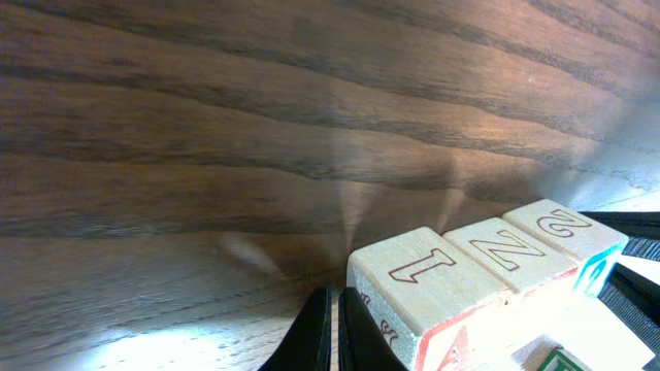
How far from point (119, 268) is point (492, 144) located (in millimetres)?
106

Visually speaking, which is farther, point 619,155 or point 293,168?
point 619,155

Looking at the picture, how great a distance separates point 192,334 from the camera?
8.0 cm

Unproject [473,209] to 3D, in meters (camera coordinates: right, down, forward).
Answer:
(0.049, 0.008, 0.117)

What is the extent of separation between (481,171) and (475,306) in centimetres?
4.8

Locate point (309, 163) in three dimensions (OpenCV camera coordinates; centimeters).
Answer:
(-0.5, -0.5, 7.6)

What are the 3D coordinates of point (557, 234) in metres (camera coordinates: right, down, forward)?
(0.076, 0.016, 0.113)

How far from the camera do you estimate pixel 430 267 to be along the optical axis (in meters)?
0.09

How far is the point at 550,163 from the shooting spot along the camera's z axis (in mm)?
130

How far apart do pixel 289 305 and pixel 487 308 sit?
5.1 centimetres

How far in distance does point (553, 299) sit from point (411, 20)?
0.09 meters

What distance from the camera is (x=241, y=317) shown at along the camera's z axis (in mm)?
86

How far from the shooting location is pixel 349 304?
0.08 metres

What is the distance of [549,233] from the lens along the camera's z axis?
0.368 ft

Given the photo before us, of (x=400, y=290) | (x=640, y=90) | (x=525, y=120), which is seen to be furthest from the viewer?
(x=640, y=90)

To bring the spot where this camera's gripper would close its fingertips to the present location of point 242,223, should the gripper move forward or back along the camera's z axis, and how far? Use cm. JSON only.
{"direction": "back", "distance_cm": 2.1}

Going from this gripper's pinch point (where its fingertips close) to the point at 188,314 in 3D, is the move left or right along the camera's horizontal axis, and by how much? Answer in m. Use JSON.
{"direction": "left", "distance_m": 0.033}

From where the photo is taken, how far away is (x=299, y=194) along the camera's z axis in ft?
0.26

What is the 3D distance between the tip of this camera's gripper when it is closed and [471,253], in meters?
0.05

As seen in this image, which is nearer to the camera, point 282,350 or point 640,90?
point 282,350

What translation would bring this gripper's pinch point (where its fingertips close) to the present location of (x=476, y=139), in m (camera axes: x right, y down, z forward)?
(0.045, -0.048, 0.007)

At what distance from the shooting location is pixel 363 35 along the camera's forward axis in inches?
2.72

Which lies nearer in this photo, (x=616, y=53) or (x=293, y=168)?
(x=293, y=168)

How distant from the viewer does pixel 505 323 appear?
3.59 inches

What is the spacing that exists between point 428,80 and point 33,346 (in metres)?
0.10

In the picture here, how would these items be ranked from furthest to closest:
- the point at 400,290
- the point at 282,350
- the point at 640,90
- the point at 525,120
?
the point at 640,90, the point at 525,120, the point at 400,290, the point at 282,350

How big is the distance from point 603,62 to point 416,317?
117 millimetres
